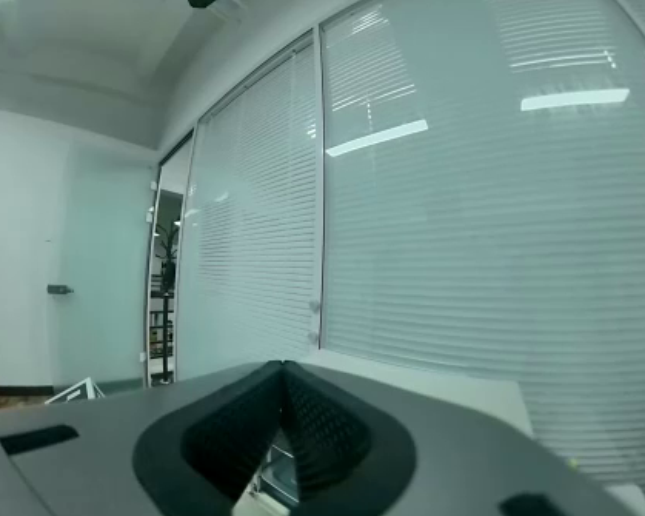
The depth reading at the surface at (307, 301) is 697mm.
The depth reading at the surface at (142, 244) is 1638mm.
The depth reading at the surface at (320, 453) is 75mm.
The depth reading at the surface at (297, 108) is 791mm.
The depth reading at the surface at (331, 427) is 74mm.
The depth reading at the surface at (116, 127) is 1434mm.
